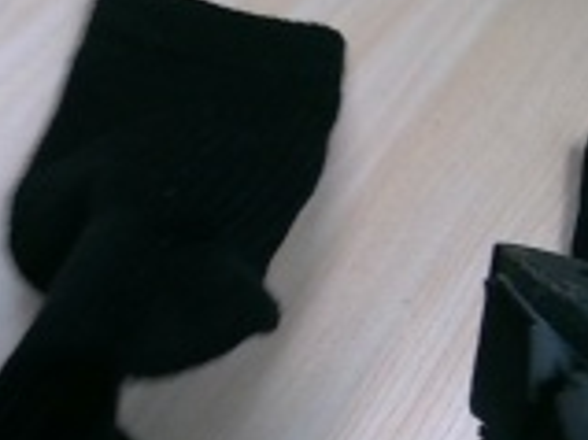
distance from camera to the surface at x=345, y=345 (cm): 19.8
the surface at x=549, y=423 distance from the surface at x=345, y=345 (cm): 10.8
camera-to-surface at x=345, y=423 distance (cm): 18.9
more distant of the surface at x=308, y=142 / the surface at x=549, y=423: surface at x=308, y=142
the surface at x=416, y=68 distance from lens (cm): 24.6
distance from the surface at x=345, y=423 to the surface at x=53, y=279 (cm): 7.5
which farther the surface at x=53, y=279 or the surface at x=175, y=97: surface at x=175, y=97
